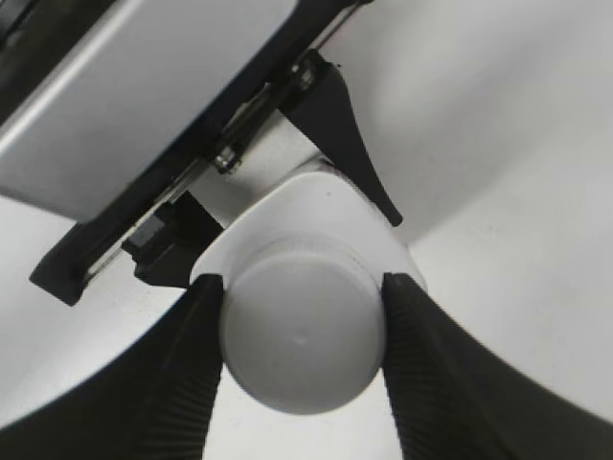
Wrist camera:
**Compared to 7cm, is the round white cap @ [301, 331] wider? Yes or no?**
No

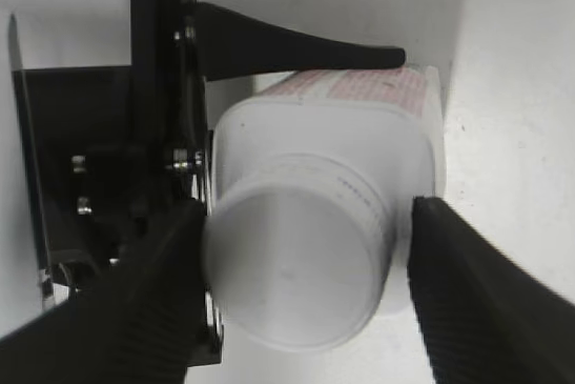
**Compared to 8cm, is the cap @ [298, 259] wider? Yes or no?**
No

